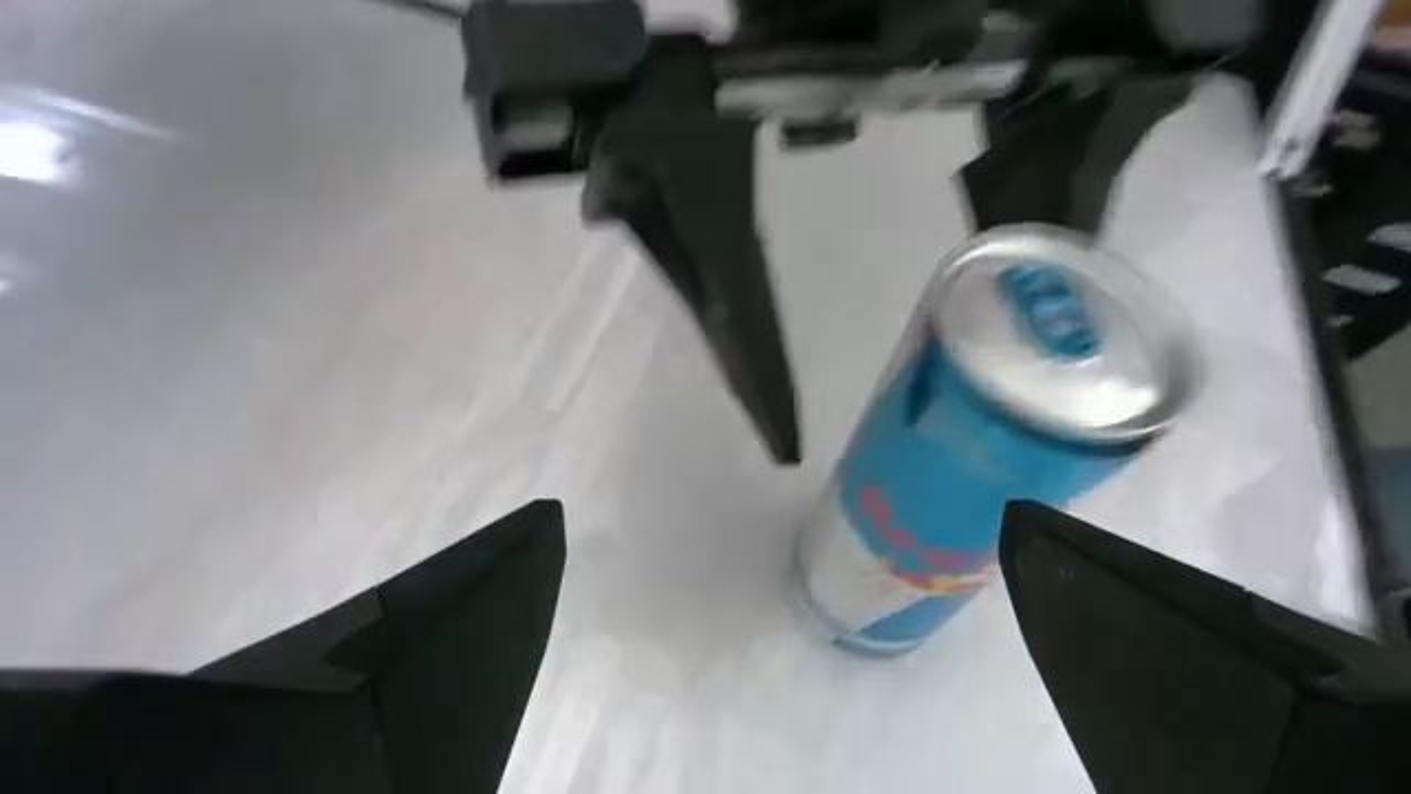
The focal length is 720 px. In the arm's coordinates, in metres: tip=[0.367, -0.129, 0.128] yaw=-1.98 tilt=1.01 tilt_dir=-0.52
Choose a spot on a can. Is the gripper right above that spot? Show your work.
Can: at (968, 442)
Going straight down, the gripper lands at: (674, 732)
Error right in the image ≈ 0.043 m
Error up in the image ≈ 0.027 m
Image right, in the arm's axes = (cos(yaw), sin(yaw)) = (cos(-1.98), sin(-1.98)) = (-0.398, -0.917)
Image up, in the arm's axes = (-sin(yaw), cos(yaw)) = (0.917, -0.398)
Move = error right × image right + error up × image up = 0.043 × (-0.398, -0.917) + 0.027 × (0.917, -0.398) = (0.008, -0.050) m
Goal = tip + move = (0.367, -0.129) + (0.008, -0.050) = (0.375, -0.179) m
Distance to move = √(0.008² + (-0.050)²) = 0.051 m
Lined up (within 0.02 m)? 0.051 ≥ 0.02, so no
